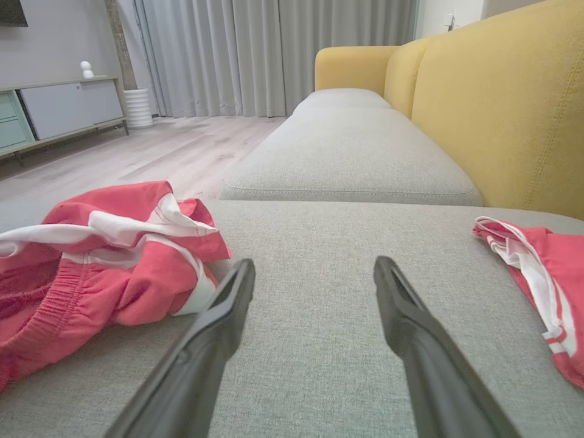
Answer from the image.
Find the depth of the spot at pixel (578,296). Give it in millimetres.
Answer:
It's 196 millimetres away.
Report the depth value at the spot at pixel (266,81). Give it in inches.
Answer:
Roughly 141.7 inches from the viewpoint.
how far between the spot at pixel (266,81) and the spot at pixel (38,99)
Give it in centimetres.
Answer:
Roughly 220.4 centimetres in a straight line.
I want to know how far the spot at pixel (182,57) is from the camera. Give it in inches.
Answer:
143.4 inches, roughly.
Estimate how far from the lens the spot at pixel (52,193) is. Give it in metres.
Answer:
1.644 metres or so.
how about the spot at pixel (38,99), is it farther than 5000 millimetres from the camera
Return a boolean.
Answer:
false
